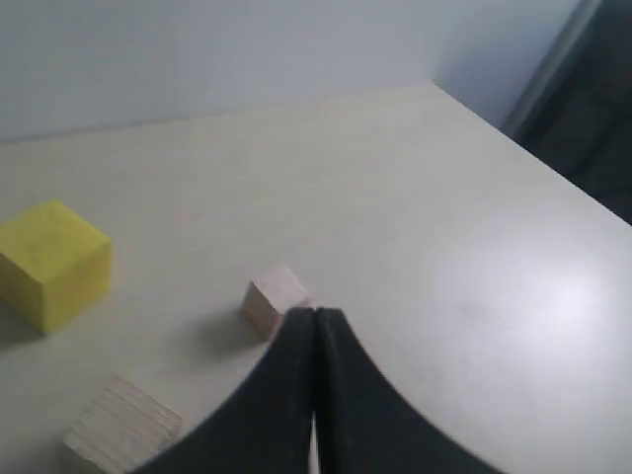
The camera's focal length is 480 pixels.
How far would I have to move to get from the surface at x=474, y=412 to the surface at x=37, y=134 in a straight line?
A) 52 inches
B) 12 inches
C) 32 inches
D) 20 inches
D) 20 inches
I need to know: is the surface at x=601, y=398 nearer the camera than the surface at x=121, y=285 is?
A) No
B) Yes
A) No
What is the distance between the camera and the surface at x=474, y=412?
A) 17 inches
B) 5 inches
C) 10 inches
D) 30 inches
A) 17 inches
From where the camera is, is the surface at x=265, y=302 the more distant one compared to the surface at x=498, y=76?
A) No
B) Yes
A) No
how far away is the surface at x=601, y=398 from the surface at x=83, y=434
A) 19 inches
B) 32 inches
A) 19 inches
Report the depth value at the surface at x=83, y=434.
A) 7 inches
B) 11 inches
B) 11 inches
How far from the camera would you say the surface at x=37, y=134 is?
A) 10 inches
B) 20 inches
B) 20 inches
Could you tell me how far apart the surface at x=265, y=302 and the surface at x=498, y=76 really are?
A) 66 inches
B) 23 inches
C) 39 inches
C) 39 inches
